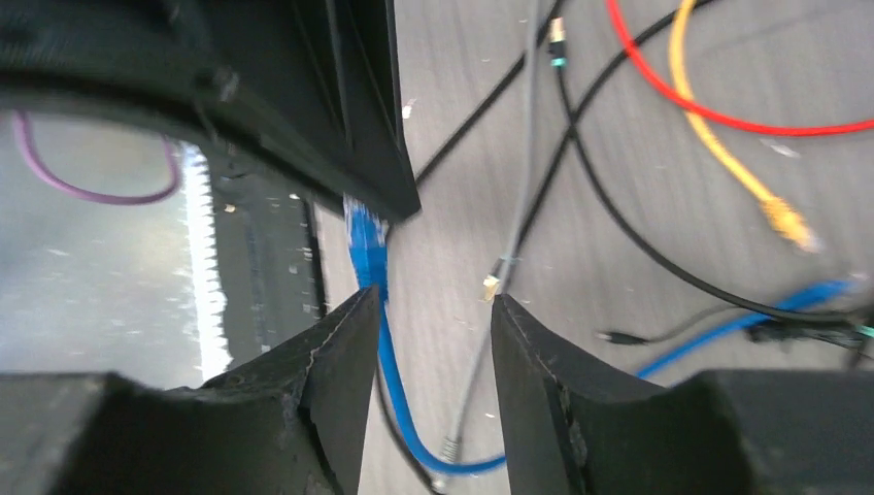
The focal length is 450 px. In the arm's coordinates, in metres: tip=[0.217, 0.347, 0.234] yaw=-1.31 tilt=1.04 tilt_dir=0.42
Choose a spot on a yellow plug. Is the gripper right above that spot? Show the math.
Yellow plug: at (787, 221)
Going straight down, the gripper lands at: (505, 305)
Offset right in the image ≈ 0.197 m
Offset up in the image ≈ 0.058 m
Image right, in the arm's axes = (cos(yaw), sin(yaw)) = (cos(-1.31), sin(-1.31)) = (0.258, -0.966)
Image up, in the arm's axes = (-sin(yaw), cos(yaw)) = (0.966, 0.258)
Move = offset right × image right + offset up × image up = 0.197 × (0.258, -0.966) + 0.058 × (0.966, 0.258) = (0.107, -0.175) m
New position = tip + move = (0.217, 0.347) + (0.107, -0.175) = (0.324, 0.172) m
Distance to move = √(0.107² + (-0.175)²) = 0.205 m
Lined up (within 0.02 m)? 0.205 ≥ 0.02, so no
